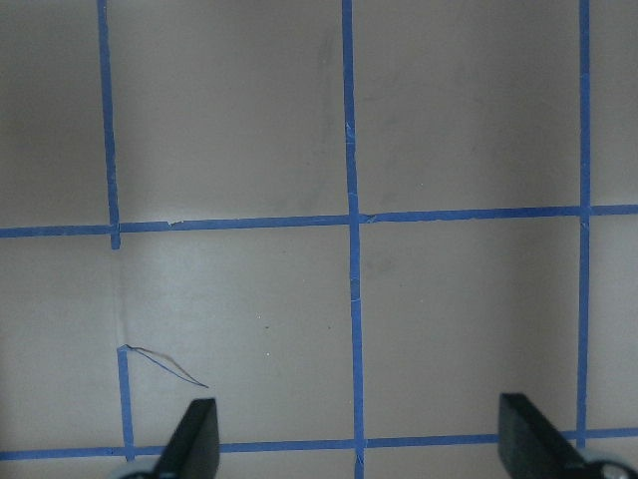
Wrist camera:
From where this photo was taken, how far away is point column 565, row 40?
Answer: 460 mm
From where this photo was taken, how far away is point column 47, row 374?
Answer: 487 mm
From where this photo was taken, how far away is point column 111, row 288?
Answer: 480 mm
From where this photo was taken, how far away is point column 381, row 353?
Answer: 486 mm
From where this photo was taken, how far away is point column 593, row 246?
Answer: 478 mm
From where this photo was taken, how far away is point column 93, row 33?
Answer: 459 mm
